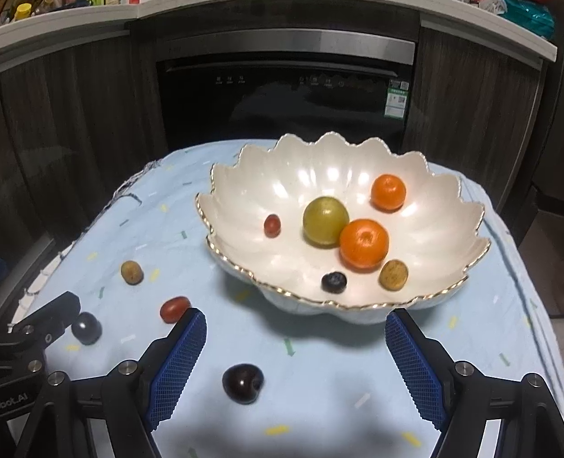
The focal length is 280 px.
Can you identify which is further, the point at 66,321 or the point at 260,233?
the point at 260,233

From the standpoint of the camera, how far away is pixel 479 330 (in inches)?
7.60

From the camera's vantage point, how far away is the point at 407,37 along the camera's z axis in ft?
1.33

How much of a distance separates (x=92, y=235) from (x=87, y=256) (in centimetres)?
3.8

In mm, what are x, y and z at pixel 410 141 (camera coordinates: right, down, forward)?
(278, -193, 544)

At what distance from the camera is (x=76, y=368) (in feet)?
0.55

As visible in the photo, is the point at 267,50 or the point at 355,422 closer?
the point at 355,422

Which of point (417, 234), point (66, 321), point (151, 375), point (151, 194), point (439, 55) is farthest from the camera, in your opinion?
point (439, 55)

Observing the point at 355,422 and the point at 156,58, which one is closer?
the point at 355,422

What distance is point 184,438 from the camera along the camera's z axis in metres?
0.14

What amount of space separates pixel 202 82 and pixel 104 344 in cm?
56.8

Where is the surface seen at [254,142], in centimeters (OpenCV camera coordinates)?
(-5.3, -16.3, 50.8)

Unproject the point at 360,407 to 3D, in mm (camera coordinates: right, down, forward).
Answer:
(53, 123, 158)

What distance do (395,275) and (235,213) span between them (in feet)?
0.55

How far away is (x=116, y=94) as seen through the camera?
49.7 cm

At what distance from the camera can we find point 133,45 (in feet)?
1.60

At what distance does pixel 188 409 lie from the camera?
15.7cm

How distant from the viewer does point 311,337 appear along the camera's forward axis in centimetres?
20.8

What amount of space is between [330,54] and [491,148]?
42.0 cm

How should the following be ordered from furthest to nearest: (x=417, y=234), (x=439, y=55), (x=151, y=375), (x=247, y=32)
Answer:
(x=247, y=32) → (x=439, y=55) → (x=417, y=234) → (x=151, y=375)

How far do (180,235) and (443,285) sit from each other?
267 mm

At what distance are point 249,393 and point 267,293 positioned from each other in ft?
0.22

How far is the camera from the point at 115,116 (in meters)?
0.51
